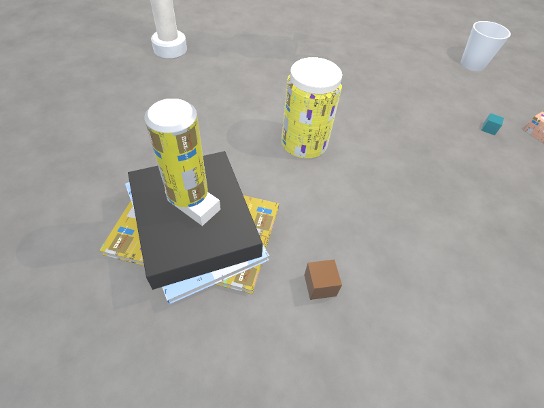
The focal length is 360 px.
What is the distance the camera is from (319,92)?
530mm

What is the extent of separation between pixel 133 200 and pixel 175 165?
134mm

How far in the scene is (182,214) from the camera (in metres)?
0.479

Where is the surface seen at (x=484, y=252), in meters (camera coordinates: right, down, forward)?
(0.325, 0.074, 0.542)

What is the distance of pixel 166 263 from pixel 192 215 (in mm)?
70

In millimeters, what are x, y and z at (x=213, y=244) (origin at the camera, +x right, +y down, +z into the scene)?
(-74, 52, 454)

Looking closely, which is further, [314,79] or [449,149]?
[449,149]

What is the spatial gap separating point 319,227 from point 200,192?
0.663ft

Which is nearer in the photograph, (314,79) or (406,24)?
(314,79)

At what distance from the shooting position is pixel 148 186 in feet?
1.656

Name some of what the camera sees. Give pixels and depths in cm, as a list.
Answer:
- can (178,150): 37.4 cm
- block (322,279): 46.0 cm
- jar (310,106): 54.7 cm

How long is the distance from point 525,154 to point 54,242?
0.832 metres

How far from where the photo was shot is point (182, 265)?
0.434m

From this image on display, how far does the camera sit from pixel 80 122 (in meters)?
0.669

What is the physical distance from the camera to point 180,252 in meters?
0.444

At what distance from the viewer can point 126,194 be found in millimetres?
573

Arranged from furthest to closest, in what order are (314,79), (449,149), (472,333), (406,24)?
(406,24) → (449,149) → (314,79) → (472,333)

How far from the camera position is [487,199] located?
1.992 ft
